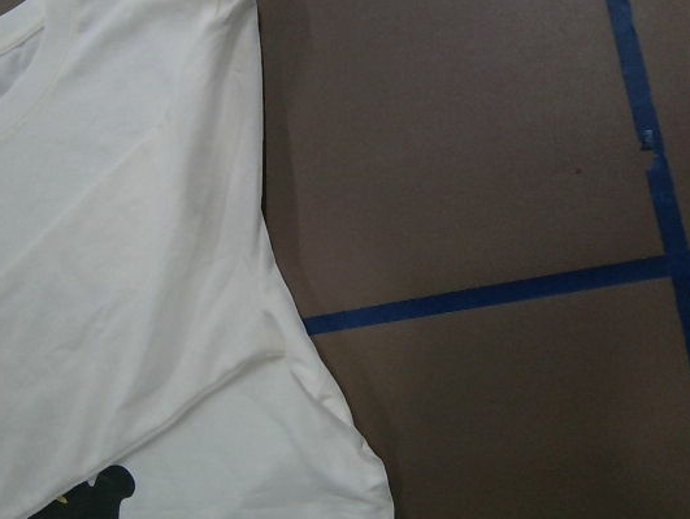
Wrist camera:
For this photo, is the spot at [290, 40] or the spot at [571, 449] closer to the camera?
spot at [571, 449]
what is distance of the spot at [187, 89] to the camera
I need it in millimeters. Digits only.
350
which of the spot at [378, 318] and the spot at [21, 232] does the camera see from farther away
spot at [21, 232]
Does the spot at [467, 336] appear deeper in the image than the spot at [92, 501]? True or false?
False.
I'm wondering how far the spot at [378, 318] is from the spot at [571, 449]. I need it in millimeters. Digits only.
111
